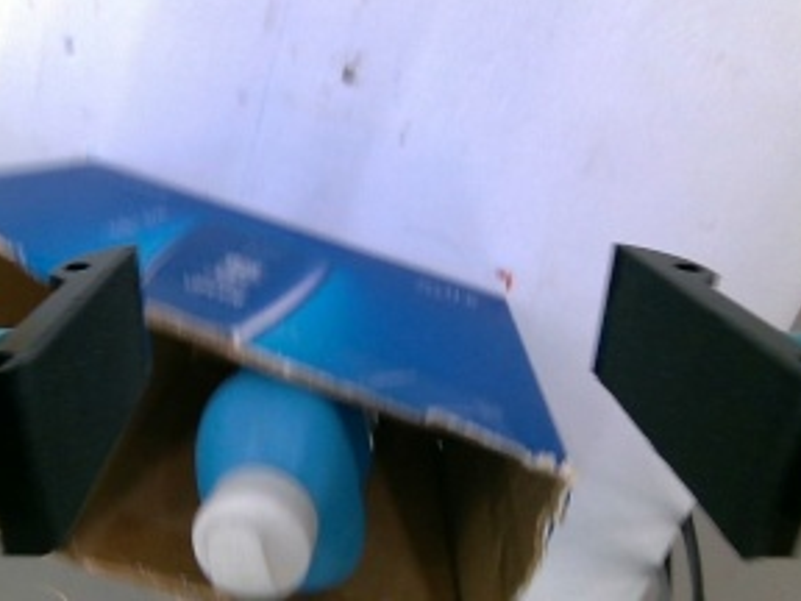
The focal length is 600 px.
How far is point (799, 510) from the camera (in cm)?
6.9
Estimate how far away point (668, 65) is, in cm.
28.6
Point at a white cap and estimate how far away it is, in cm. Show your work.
Pixel: (257, 516)
Edge pixels: (193, 532), (315, 532)
Span in the image = 315 - 193 = 122 px
True span: about 3.2 cm
Depth = focal length * true span / span in the image = 600 * 3.2 / 122 = 15.7 cm
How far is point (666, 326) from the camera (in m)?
0.090
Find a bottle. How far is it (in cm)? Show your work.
Pixel: (285, 441)
Edge pixels: (199, 480), (362, 493)
Span in the image = sqrt((362 - 199)^2 + (493 - 480)^2) = 164 px
True span: about 5.0 cm
Depth = focal length * true span / span in the image = 600 * 5.0 / 164 = 18.3 cm
